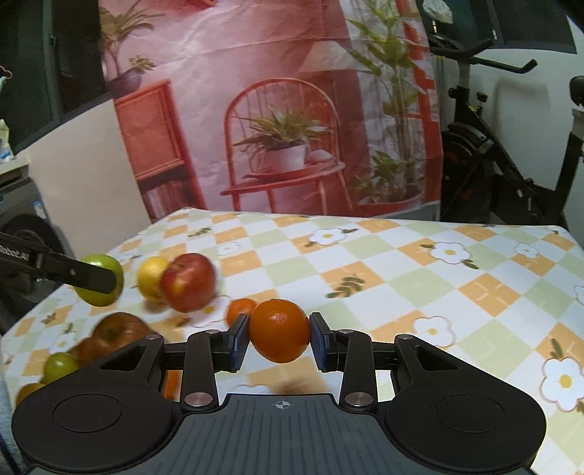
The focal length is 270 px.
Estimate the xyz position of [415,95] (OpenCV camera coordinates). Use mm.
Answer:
(561, -658, 878)

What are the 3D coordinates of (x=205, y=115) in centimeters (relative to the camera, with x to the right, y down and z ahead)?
(-24.1, -45.6, 78.2)

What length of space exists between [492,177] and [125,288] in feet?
4.255

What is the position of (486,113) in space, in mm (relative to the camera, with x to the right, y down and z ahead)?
(1055, -725, 945)

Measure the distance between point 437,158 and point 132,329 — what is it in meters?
1.262

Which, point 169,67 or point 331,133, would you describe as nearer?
point 169,67

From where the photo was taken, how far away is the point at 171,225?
60.3 centimetres

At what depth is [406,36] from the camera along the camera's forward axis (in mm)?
749

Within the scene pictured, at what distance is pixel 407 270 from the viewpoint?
0.944ft

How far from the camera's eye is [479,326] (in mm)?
189

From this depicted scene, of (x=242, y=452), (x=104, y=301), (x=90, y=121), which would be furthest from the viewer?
(x=90, y=121)

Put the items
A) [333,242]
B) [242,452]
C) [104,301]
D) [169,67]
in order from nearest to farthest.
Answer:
[242,452] → [104,301] → [333,242] → [169,67]

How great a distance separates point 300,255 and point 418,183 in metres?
0.956

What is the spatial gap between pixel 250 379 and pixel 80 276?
0.512 feet

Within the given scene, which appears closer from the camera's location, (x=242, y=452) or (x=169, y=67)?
(x=242, y=452)

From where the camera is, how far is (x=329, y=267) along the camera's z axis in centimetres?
32.9

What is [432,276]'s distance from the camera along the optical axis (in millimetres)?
267

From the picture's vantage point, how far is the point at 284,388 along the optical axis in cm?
19.3

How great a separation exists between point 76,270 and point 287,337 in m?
0.156

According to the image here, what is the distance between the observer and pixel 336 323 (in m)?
0.244

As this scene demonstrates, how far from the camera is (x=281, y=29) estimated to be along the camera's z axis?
2.259 feet

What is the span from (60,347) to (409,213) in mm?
1269
